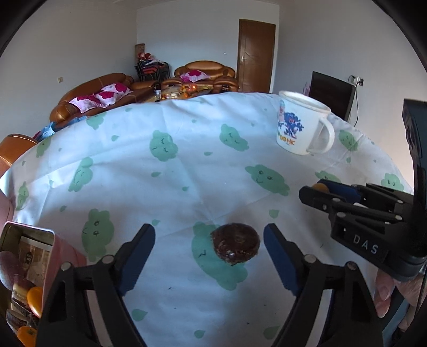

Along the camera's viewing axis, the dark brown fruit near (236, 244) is twelve centimetres out.
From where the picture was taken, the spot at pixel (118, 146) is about twenty-four centimetres away.
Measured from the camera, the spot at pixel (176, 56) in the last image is three hundred nine centimetres away.
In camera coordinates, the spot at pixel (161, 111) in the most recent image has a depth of twenty-six centimetres.
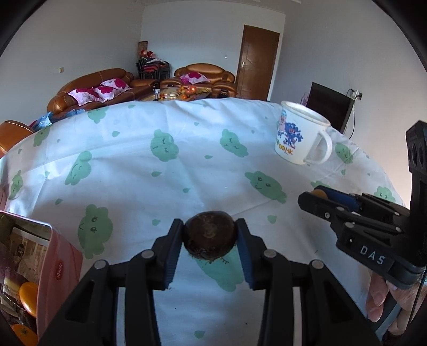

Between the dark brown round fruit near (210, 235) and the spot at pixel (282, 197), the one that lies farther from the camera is the spot at pixel (282, 197).
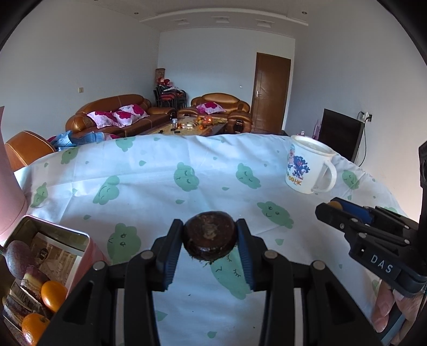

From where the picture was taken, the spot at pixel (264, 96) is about three hundred seventy-four centimetres away.
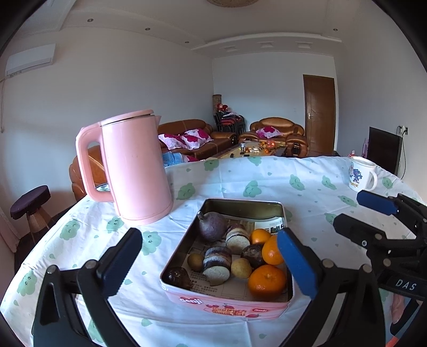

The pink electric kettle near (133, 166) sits twenty-eight centimetres from the camera.
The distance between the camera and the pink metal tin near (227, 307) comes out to thirteen centimetres.
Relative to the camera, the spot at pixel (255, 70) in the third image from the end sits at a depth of three hundred twenty-three centimetres.
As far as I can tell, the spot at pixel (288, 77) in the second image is two hundred fifty-nine centimetres from the camera.
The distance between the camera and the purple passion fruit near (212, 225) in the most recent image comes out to twenty-five centimetres.
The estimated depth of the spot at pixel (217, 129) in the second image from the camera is twenty-nine centimetres.
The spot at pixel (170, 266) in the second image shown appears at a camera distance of eight centimetres.
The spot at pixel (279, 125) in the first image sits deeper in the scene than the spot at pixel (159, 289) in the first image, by fifteen centimetres.
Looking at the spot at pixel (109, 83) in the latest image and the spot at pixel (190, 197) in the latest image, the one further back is the spot at pixel (109, 83) in the latest image.
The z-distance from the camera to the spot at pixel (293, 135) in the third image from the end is twenty-four centimetres.
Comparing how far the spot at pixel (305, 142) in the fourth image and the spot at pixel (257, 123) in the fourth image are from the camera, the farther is the spot at pixel (257, 123) in the fourth image.
